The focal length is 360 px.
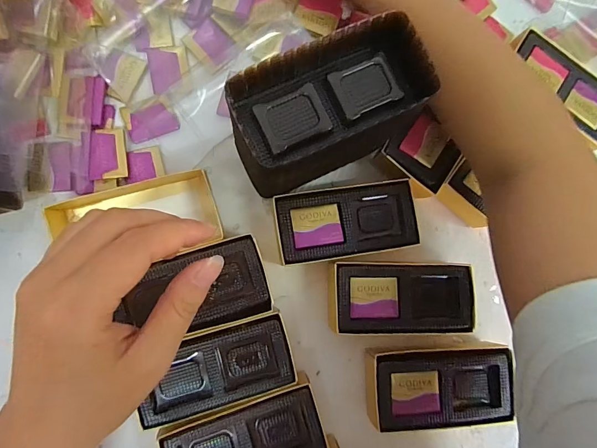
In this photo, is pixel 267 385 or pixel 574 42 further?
pixel 574 42

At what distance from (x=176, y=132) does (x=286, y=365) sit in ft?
0.685

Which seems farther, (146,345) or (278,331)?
(278,331)

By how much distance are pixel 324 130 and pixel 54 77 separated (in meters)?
0.229

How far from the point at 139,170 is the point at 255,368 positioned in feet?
0.599

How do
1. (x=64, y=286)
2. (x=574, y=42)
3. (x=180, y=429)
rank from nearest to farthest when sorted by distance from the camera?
(x=64, y=286) → (x=180, y=429) → (x=574, y=42)

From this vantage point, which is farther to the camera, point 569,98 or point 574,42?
point 574,42

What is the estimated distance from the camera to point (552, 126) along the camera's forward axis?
21.7cm

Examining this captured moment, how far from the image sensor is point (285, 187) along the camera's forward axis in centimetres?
28.3

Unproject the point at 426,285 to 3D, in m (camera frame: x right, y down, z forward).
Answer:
(0.103, 0.050, 0.289)

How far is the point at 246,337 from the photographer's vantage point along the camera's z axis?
0.881ft

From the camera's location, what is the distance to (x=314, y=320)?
0.304 metres

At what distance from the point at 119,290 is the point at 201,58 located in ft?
0.784

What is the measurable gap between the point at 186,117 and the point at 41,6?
0.133 meters

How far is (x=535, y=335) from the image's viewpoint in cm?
19.1

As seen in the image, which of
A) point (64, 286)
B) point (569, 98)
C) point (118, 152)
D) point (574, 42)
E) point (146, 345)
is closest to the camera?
point (64, 286)

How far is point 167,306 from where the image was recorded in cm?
16.0

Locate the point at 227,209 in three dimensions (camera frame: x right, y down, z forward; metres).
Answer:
(-0.061, -0.012, 0.306)

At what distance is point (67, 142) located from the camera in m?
0.284

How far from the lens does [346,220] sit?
11.36 inches

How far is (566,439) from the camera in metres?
0.166

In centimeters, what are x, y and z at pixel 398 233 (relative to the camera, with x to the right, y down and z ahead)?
(8.2, 0.8, 29.3)

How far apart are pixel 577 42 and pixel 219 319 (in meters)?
0.432
